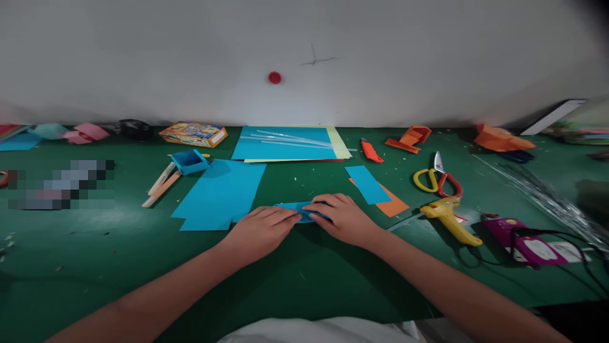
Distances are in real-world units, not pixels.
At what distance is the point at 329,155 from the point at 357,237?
286 millimetres

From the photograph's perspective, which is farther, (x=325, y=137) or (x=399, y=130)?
(x=399, y=130)

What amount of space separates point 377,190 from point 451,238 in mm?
177

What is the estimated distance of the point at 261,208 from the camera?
27.3 centimetres

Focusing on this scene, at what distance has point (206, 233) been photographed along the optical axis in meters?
0.291

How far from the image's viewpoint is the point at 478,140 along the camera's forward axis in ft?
1.754

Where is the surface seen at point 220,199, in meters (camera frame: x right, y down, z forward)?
(-0.175, 0.076, 0.336)

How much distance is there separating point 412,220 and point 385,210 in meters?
0.057

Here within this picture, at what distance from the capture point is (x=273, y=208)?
0.278 meters

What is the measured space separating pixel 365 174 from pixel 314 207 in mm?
210

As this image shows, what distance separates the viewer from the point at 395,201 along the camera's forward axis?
1.174 ft

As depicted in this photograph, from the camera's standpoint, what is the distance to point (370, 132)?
0.569 m

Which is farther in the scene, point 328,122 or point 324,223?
point 328,122

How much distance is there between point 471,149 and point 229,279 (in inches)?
32.53

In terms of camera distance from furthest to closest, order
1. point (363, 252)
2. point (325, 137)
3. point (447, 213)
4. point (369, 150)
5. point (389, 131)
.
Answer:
point (389, 131) > point (325, 137) > point (369, 150) > point (447, 213) > point (363, 252)

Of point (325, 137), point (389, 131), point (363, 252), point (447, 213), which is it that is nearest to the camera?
point (363, 252)

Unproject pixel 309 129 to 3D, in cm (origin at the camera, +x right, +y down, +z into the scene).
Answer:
(3.7, -20.8, 54.5)

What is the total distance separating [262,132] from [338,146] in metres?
0.257

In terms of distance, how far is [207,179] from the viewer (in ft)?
1.229

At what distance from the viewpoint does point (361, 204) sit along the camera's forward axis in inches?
13.78

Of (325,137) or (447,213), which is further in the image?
(325,137)

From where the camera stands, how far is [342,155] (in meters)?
0.449

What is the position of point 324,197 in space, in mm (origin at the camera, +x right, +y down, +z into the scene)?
(52, 64, 309)
